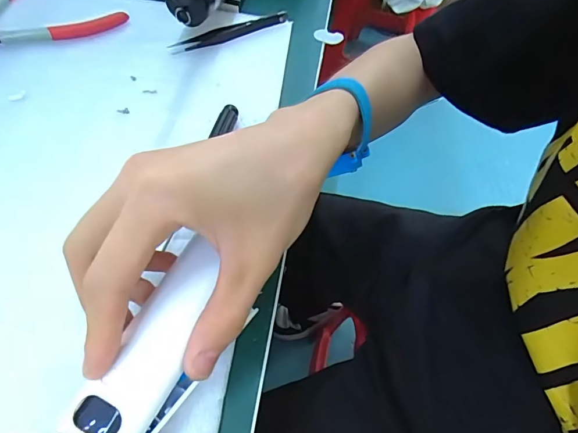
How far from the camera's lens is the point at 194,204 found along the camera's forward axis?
0.15m

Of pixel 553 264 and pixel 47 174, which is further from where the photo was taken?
pixel 47 174

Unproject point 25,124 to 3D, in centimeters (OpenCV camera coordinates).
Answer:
(-20.9, -7.3, 29.8)

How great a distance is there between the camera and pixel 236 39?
1.159 feet

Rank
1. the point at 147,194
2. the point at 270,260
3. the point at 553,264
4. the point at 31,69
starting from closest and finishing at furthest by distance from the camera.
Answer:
the point at 147,194, the point at 270,260, the point at 553,264, the point at 31,69

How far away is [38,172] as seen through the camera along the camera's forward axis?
0.31m

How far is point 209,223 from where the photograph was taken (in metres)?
0.15

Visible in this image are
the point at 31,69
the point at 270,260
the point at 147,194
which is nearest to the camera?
the point at 147,194

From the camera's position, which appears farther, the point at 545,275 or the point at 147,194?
the point at 545,275

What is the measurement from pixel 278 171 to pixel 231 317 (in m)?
0.07

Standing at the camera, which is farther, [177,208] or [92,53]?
[92,53]

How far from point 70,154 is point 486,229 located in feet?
1.39

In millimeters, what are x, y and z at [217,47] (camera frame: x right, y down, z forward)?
(-65, -152, 348)

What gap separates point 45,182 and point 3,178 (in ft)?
0.10

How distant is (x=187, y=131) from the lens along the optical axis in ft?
1.09

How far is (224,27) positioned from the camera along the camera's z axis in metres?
0.35

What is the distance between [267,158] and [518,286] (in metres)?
0.24

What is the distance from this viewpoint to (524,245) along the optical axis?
28.0cm

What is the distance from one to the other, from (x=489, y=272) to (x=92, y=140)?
0.39 metres

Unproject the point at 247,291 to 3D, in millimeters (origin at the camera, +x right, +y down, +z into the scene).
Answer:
(-18, 32, 162)

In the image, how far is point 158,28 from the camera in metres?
0.35

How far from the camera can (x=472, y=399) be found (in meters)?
0.33

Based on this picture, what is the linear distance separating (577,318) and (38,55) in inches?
18.11
